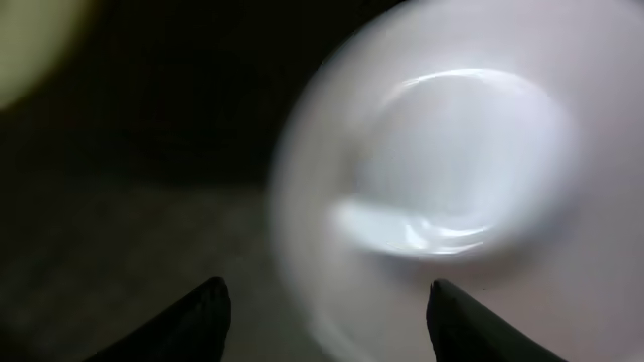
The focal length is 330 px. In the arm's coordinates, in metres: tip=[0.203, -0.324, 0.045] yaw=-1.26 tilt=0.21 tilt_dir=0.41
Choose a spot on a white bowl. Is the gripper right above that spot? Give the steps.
White bowl: at (454, 201)
Going straight down, the gripper lands at: (325, 230)
Offset right in the picture ~ 0.055 m
Offset up in the picture ~ 0.014 m
Picture right, in the arm's axes = (cos(yaw), sin(yaw)) = (cos(-1.26), sin(-1.26)) = (0.306, -0.952)
Picture up, in the arm's axes = (-sin(yaw), cos(yaw)) = (0.952, 0.306)
Move = offset right * picture right + offset up * picture up = 0.055 * (0.306, -0.952) + 0.014 * (0.952, 0.306) = (0.030, -0.048) m
New position = tip + move = (0.203, -0.324) + (0.030, -0.048) = (0.233, -0.372) m
Length of the move = sqrt(0.030**2 + (-0.048)**2) = 0.057 m
Lined up (within 0.02 m)? 0.057 >= 0.02, so no
